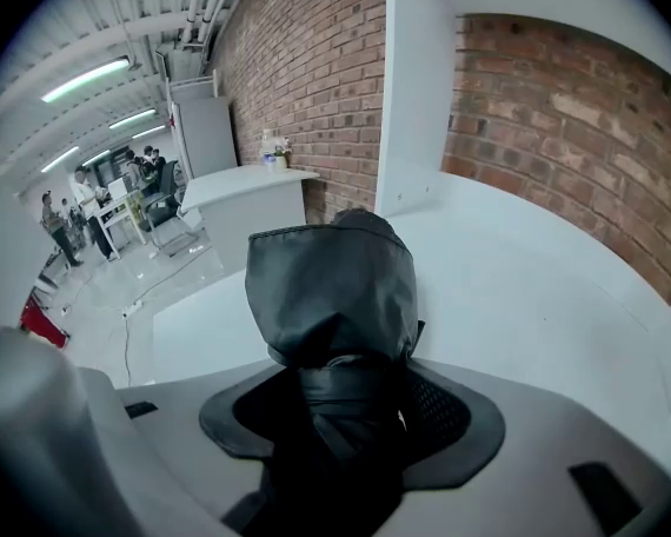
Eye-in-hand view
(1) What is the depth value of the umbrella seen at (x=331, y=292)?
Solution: 8 cm
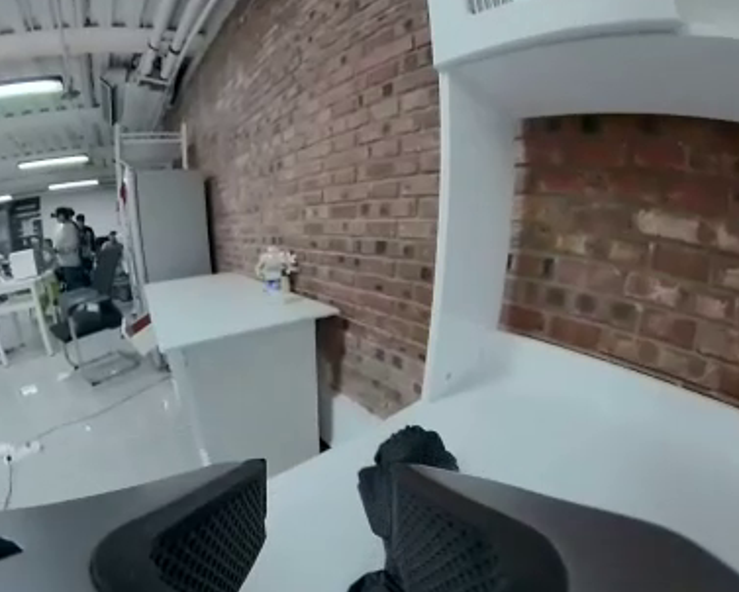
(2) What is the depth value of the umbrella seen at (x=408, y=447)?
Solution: 27 cm
